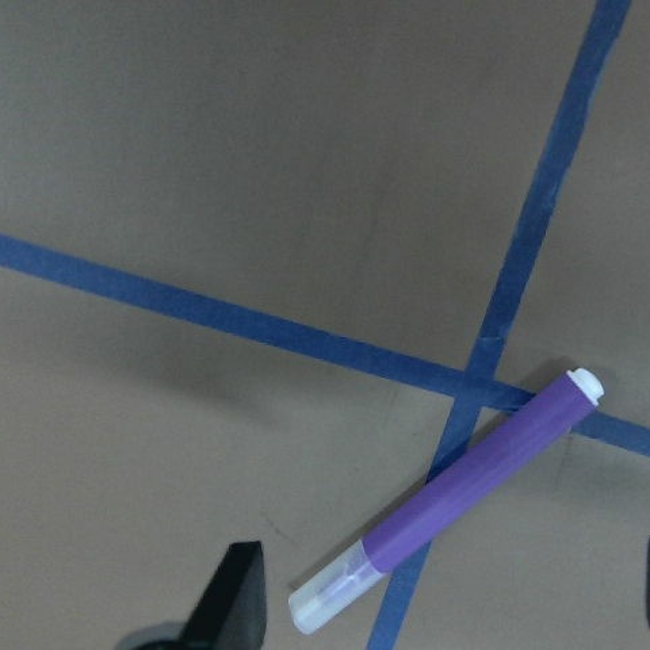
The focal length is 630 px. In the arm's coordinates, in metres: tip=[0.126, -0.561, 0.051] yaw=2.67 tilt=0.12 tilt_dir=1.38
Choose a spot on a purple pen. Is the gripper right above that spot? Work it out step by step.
Purple pen: at (569, 398)
Spot straight below the gripper: (433, 458)
Gap right in the image: about 0.043 m
Gap up in the image: about 0.024 m
Image right, in the arm's axes = (cos(yaw), sin(yaw)) = (cos(2.67), sin(2.67)) = (-0.891, 0.454)
Image up, in the arm's axes = (-sin(yaw), cos(yaw)) = (-0.454, -0.891)
Move = gap right * image right + gap up * image up = 0.043 * (-0.891, 0.454) + 0.024 * (-0.454, -0.891) = (-0.049, -0.002) m
Goal = tip + move = (0.126, -0.561) + (-0.049, -0.002) = (0.077, -0.563) m
Length of the move = sqrt((-0.049)^2 + (-0.002)^2) = 0.049 m
Lined up (within 0.02 m)? 0.049 >= 0.02, so no
